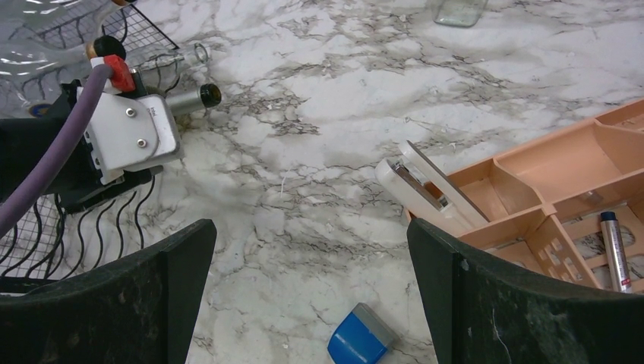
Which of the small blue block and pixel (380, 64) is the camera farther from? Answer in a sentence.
Pixel (380, 64) is the more distant one.
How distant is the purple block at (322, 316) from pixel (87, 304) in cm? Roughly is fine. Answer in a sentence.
I don't see any purple block in this image.
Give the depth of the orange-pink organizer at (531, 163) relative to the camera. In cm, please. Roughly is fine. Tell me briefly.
Depth: 27 cm.
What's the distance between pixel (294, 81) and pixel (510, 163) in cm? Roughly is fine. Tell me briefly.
~29 cm
